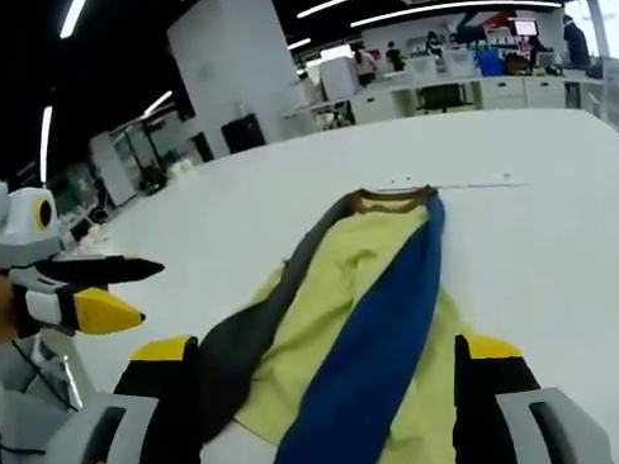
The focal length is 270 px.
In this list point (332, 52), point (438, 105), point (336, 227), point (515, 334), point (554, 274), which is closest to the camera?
point (515, 334)

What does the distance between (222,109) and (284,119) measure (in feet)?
2.54

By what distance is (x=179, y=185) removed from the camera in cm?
132.0

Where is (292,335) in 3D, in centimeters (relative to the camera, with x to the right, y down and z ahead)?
(-1.9, 10.6, 26.2)

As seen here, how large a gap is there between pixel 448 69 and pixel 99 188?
20.767ft

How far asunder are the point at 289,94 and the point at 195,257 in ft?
8.12

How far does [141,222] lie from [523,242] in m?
1.24

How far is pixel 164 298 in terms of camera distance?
439mm

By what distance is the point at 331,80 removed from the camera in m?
2.20

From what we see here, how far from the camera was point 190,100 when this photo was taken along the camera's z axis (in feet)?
9.81

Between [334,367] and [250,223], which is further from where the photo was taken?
[250,223]

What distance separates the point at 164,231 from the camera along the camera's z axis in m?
0.76

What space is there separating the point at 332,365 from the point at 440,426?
10.5cm

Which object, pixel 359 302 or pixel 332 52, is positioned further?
pixel 332 52

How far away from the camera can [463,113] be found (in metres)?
0.78

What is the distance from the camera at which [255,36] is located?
253.0 cm

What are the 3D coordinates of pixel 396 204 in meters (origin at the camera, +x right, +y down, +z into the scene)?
(0.143, -0.045, 0.427)

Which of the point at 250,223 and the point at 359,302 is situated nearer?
the point at 359,302

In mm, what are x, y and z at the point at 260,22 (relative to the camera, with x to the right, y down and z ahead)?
(-659, -2598, 2559)

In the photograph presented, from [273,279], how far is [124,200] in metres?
7.95

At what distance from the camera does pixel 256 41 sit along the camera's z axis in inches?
100.93

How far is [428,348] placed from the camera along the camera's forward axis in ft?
0.68

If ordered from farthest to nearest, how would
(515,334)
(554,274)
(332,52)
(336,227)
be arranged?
(332,52) > (336,227) > (554,274) > (515,334)
